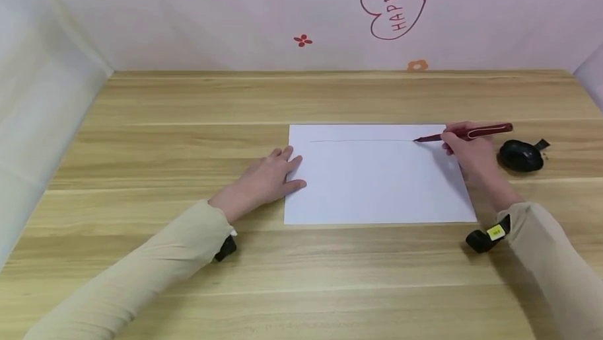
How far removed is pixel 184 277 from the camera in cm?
37.1

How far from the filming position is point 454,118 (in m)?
0.577

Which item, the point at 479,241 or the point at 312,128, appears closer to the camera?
the point at 479,241

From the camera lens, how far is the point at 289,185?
1.596ft

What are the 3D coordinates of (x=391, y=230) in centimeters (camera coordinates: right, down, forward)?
(13.3, 9.9, 46.5)

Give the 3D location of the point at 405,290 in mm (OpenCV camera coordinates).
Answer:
(140, 178, 427)

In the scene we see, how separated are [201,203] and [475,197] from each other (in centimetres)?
39.4

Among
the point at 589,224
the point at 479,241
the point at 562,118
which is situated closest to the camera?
the point at 479,241

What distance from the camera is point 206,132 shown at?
57.8cm

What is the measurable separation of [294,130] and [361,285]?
0.304 meters

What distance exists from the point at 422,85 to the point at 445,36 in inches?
4.51

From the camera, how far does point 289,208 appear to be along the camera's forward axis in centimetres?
50.2

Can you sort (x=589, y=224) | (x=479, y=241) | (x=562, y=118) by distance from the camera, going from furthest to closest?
(x=562, y=118) → (x=589, y=224) → (x=479, y=241)

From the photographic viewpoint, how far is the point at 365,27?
0.543 m

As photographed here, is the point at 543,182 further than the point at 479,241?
Yes

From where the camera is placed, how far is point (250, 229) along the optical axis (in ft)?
1.567

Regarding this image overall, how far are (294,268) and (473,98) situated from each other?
501 mm

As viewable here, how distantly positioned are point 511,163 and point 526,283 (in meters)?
0.211

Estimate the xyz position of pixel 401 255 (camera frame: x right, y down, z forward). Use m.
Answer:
(0.141, 0.134, 0.447)

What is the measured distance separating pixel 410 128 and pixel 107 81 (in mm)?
611

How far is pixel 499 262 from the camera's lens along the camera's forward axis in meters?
0.436

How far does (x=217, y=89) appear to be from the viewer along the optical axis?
633mm

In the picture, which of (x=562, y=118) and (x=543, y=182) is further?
(x=562, y=118)
